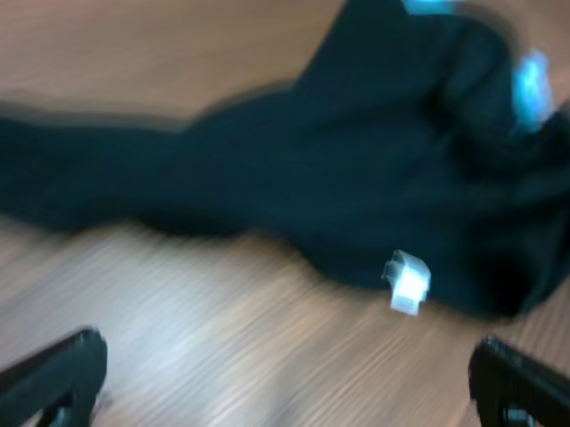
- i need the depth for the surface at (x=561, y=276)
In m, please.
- Seen from the camera, the surface at (x=561, y=276) lies at a depth of 0.346 m.
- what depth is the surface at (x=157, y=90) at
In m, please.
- In this image, the depth of the surface at (x=157, y=90) is roughly 0.331 m.
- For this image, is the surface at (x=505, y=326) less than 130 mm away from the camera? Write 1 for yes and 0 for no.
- 0
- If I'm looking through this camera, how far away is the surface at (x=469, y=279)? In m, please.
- The estimated depth of the surface at (x=469, y=279) from the camera is 0.334 m.
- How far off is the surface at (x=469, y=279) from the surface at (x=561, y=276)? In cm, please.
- Between the surface at (x=561, y=276) and the surface at (x=469, y=279), the distance is 9.3 cm.
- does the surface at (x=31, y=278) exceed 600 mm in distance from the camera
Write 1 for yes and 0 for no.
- 0
